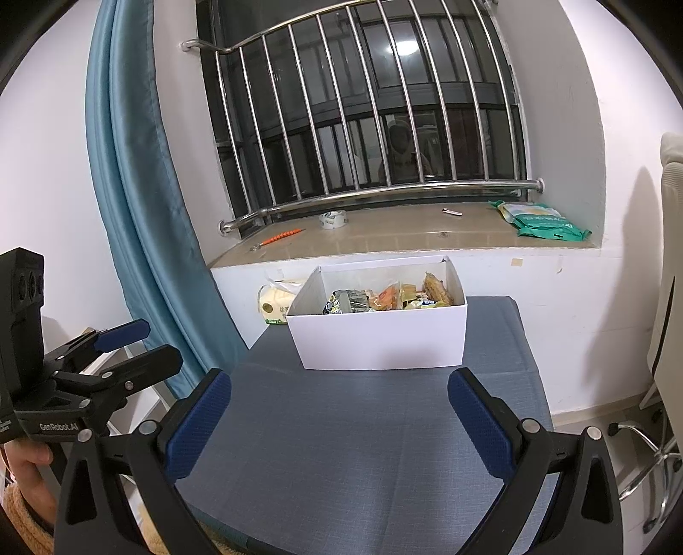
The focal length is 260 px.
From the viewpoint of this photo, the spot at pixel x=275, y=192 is 1.103 m away.
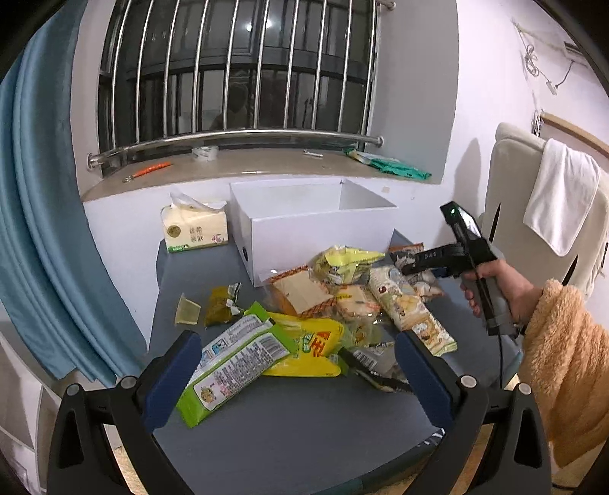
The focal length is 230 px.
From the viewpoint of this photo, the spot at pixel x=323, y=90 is 0.851 m away.
